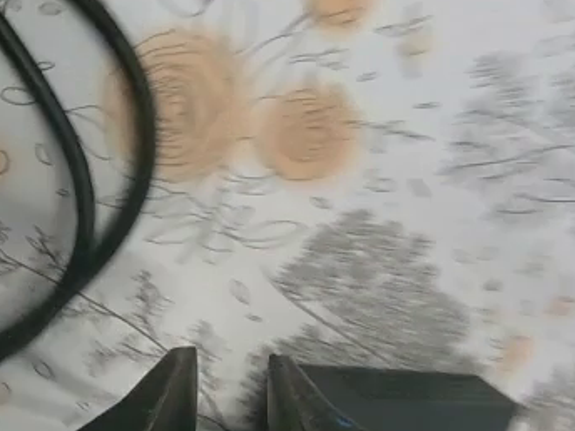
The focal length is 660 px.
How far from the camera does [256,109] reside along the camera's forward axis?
18.6 cm

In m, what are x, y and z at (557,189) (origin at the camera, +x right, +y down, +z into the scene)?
(0.100, -0.009, 0.254)

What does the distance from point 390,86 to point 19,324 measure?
12.7 cm

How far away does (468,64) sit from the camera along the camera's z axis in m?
0.22

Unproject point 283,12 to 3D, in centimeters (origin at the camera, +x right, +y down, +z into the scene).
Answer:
(-0.2, -5.3, 18.1)

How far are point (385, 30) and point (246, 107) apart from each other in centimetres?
4.8

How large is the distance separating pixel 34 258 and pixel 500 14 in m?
0.16

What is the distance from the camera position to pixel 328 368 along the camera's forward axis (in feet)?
0.75

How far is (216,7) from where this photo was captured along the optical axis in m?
0.17

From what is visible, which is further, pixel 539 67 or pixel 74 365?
pixel 539 67

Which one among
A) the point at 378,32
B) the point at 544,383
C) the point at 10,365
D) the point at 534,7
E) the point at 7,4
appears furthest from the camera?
the point at 544,383

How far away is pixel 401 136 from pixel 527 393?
0.15m

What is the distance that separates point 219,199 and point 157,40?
46 millimetres

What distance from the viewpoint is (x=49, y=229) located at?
167 mm

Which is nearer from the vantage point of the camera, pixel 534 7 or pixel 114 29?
pixel 114 29

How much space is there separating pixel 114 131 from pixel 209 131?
0.03 meters

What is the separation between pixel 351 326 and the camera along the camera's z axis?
22.7 centimetres

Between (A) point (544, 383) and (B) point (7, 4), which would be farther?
(A) point (544, 383)

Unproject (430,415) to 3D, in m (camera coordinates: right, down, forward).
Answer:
(0.049, 0.069, 0.225)

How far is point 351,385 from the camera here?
22.1 cm

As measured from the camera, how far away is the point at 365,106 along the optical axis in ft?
0.66

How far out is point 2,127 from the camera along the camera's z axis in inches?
6.10

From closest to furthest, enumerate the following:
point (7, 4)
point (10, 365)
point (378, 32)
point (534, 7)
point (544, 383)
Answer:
point (7, 4) < point (10, 365) < point (378, 32) < point (534, 7) < point (544, 383)
